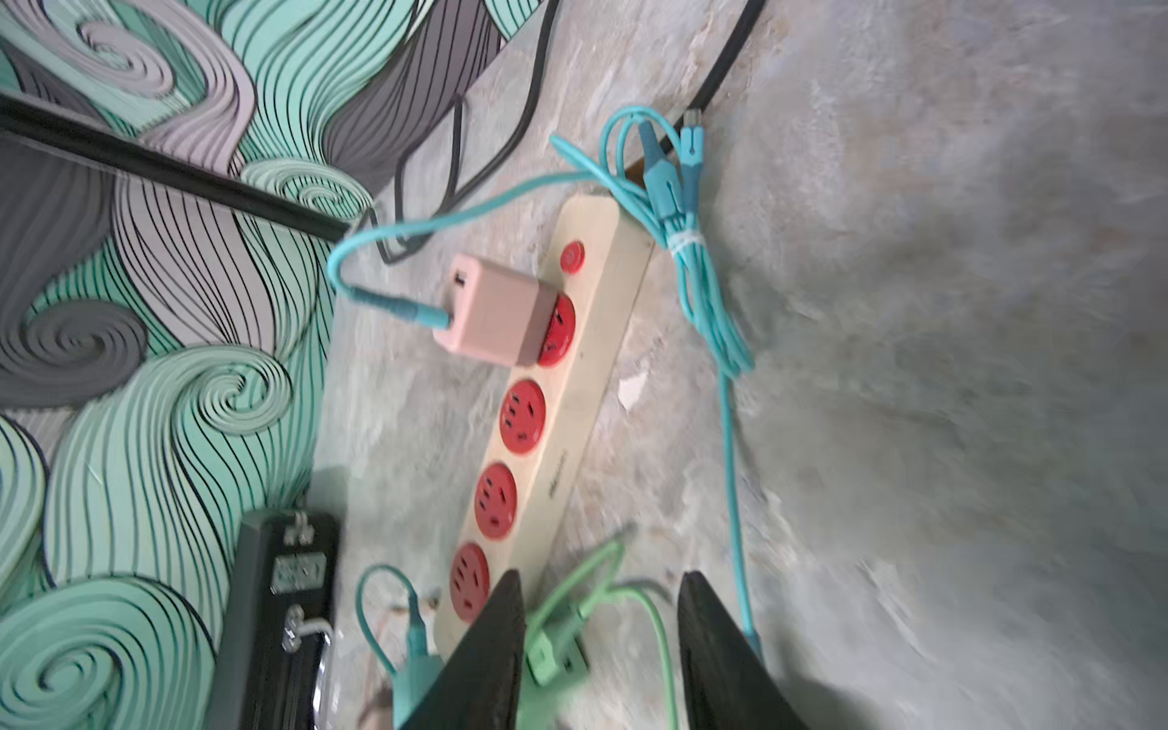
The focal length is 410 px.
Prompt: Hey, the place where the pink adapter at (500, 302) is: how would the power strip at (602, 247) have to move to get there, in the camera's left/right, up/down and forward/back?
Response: 4.5 cm to the left, 2.6 cm down, 1.1 cm back

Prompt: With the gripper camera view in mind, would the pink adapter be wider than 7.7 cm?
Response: no

